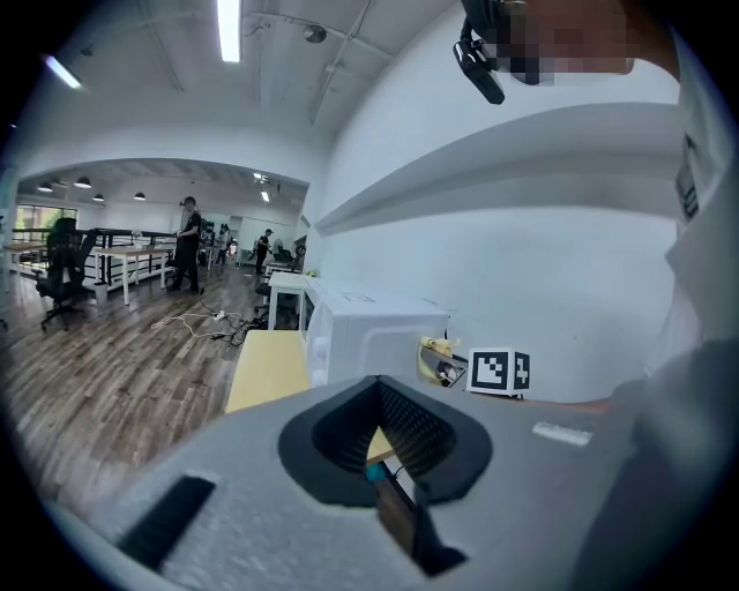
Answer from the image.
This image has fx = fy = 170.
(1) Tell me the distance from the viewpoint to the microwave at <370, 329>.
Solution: 308 millimetres
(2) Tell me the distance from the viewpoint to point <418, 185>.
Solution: 722 millimetres
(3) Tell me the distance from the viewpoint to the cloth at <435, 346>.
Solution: 334 millimetres
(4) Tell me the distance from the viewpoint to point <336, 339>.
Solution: 283 millimetres
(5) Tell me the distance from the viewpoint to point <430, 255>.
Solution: 667 millimetres
